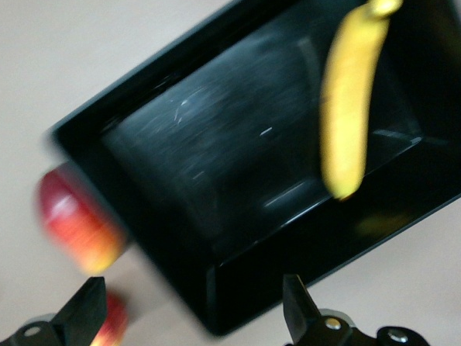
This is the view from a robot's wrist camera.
sideways move to the apple at (74, 221) (millimetres) ... left by 127
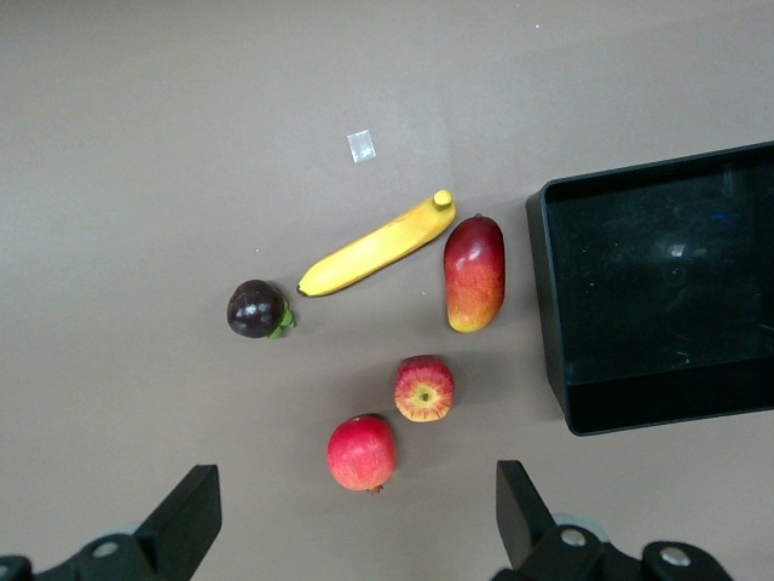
sideways move to the dark purple round fruit at (256, 305) (millimetres) ... left by 129
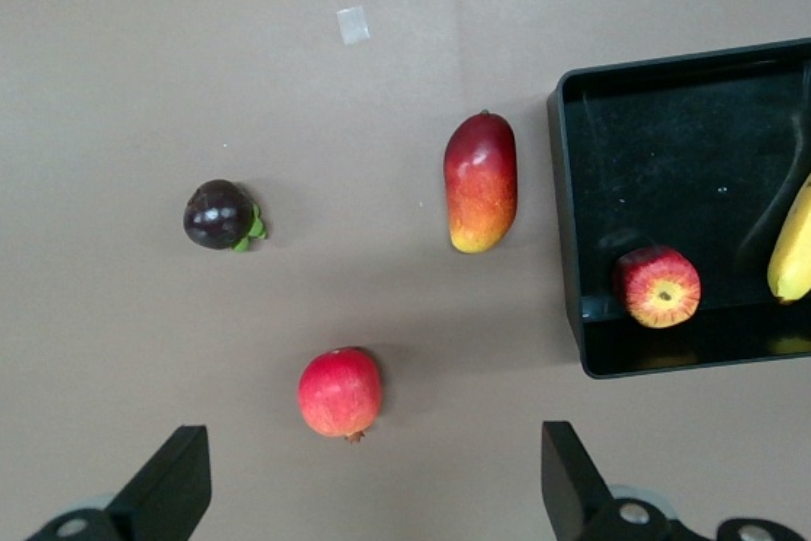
sideways move to the dark purple fruit (millimetres) ... left by 157
